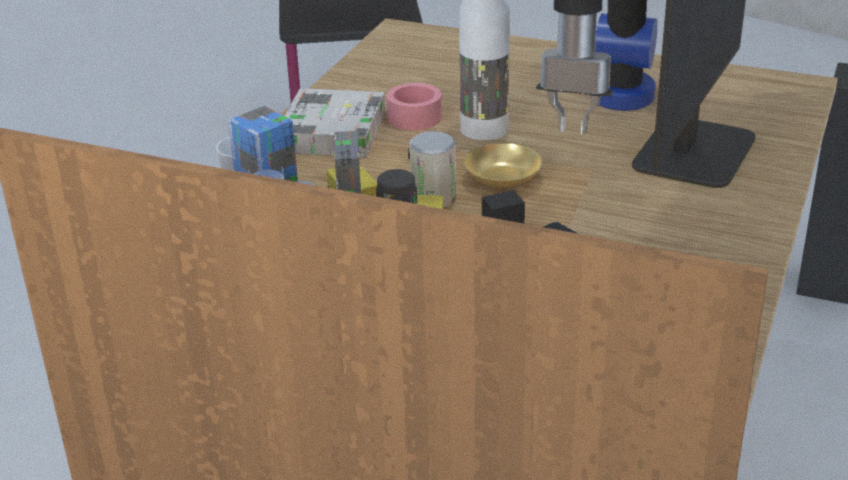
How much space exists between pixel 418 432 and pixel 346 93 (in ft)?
2.943

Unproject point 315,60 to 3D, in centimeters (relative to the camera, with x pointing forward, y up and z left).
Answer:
(463.5, 68.3, 41.3)

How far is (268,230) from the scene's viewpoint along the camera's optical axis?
1.477 meters

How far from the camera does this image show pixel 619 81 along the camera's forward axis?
2275mm

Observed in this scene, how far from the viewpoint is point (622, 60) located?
2245 millimetres

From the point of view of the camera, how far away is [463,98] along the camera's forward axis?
85.65 inches

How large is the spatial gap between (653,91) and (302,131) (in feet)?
2.186

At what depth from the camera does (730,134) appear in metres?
2.169

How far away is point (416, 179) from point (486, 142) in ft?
0.864

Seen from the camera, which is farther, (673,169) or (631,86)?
(631,86)

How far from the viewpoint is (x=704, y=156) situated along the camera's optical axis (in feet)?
6.897

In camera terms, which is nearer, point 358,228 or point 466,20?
point 358,228

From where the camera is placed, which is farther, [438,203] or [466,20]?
[466,20]

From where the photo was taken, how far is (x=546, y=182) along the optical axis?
2.058 m

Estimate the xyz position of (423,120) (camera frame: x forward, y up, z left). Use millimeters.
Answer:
(2227, 218, 1)

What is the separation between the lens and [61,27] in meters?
4.977

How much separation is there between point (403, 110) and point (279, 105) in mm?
2160
